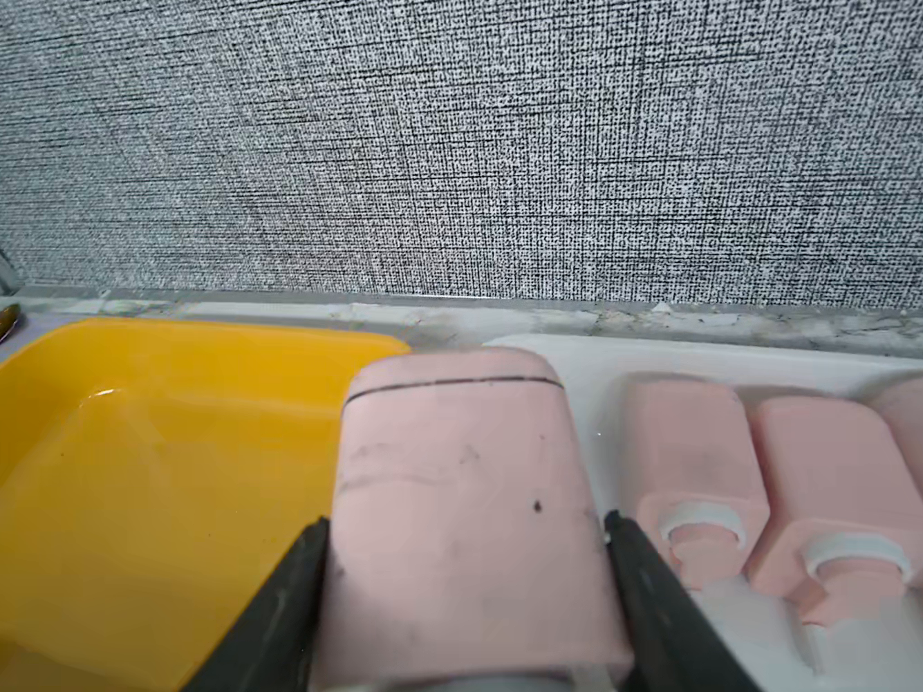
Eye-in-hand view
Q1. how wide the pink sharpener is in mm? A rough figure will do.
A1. 47

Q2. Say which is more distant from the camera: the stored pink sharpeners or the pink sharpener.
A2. stored pink sharpeners

